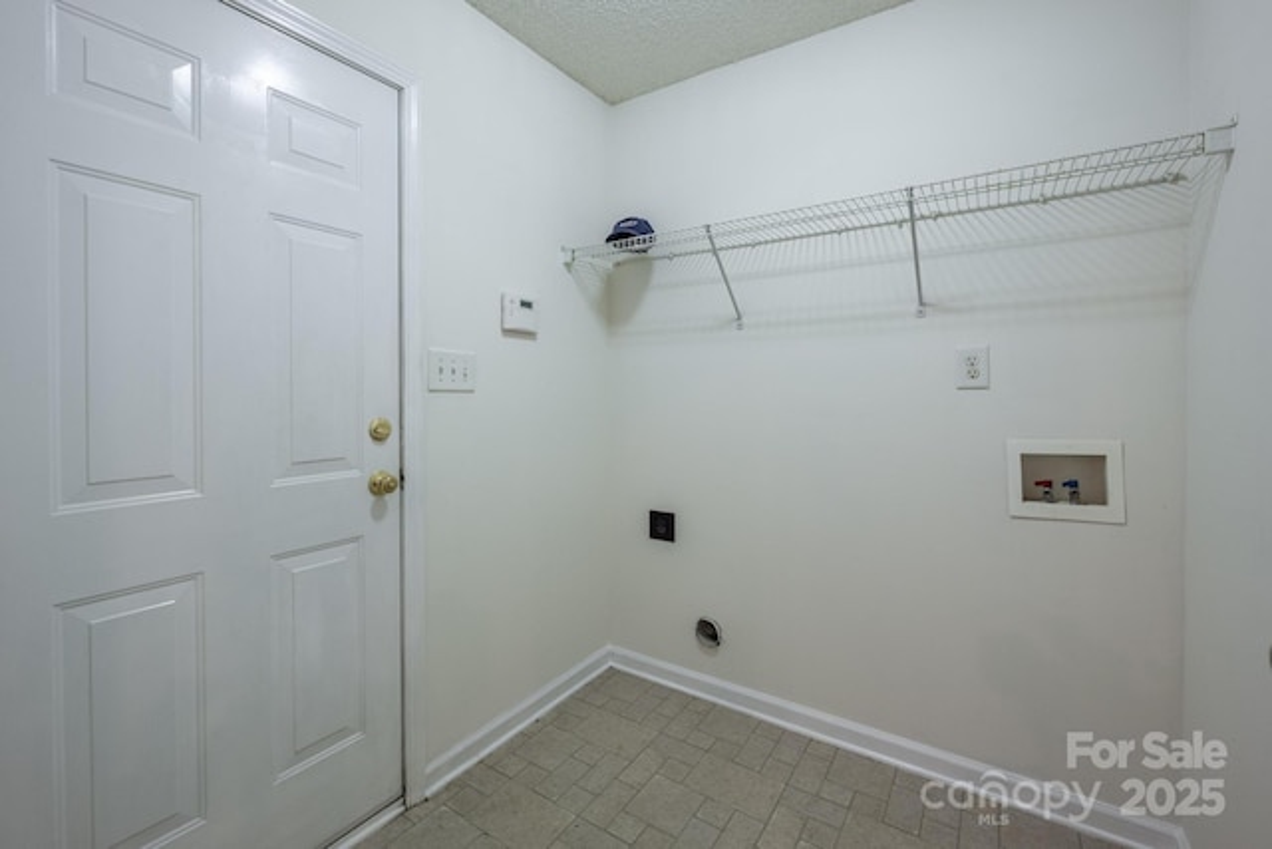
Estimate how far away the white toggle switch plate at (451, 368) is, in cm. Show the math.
Edge pixels: (427, 371), (476, 371)
Real size: about 14.9 cm
Size in pixels = 476 - 427 = 49 px
Focal length: about 520 px
Depth = focal length * real size / size in pixels = 520 * 14.9 / 49 = 158.1 cm
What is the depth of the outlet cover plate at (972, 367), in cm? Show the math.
Edge pixels: (972, 346), (972, 389)
Real size: about 12.6 cm
Size in pixels = 389 - 346 = 43 px
Depth = focal length * real size / size in pixels = 520 * 12.6 / 43 = 152.4 cm
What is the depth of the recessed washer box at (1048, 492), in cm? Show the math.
Edge pixels: (1007, 481), (1125, 481)
Real size: about 32.4 cm
Size in pixels = 1125 - 1007 = 118 px
Depth = focal length * real size / size in pixels = 520 * 32.4 / 118 = 142.8 cm
